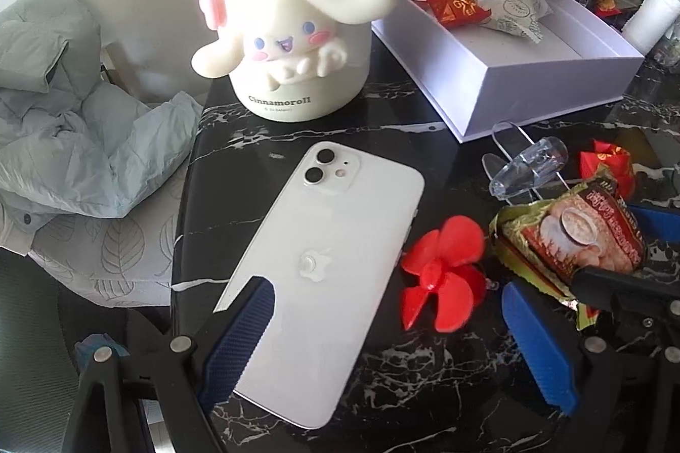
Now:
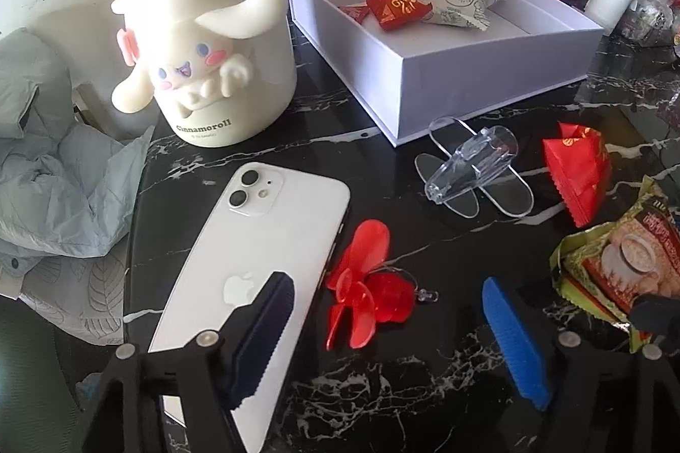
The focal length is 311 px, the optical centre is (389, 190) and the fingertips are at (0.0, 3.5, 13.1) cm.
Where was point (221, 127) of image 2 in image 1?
[299, 104]
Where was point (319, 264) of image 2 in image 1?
[397, 246]
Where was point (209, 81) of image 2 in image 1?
[308, 59]
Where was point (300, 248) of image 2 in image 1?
[379, 229]
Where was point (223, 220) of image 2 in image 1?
[298, 195]
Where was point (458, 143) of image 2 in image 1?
[518, 147]
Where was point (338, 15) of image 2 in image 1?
[416, 11]
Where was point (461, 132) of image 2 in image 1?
[518, 137]
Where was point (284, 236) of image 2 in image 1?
[361, 216]
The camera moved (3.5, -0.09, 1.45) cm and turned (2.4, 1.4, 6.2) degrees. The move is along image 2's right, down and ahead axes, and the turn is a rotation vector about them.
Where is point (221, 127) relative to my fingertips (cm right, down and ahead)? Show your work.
Match in image 1: (299, 104)
Lens distortion: too large to triangulate
Estimated depth ≈ 15.8 cm
Right of the camera ≈ -9.7 cm
Down from the camera ≈ -3.6 cm
From the fingertips = (right, down, depth) − fingertips = (-9.7, -3.6, 15.8) − (0.0, 3.5, 13.1) = (-9.7, -7.1, 2.7) cm
Would the fingertips close on that exact spot? no
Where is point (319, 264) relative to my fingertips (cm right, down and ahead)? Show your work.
Match in image 1: (397, 246)
Lens distortion: small
Without the rotation = (397, 246) rotated by (-2.4, -1.4, -6.2) degrees = (396, 259)
Disparity in x = 396 − 319 = 77 px
Pixels from centre = 396 − 389 = 7 px
Depth = (focal length × move right − pixels from centre × move ahead) / disparity = (311 × 3.5 − 7 × 1.45) / 77 = (1088.5 − 10.15) / 77 = 1078.35 / 77 = 14.0 cm
Right of the camera ≈ -3.3 cm
Down from the camera ≈ 3.5 cm
From the fingertips = (right, down, depth) − fingertips = (-3.3, 3.5, 14.0) − (0.0, 3.5, 13.1) = (-3.3, 0.0, 0.9) cm
Would the fingertips close on that exact spot? maybe
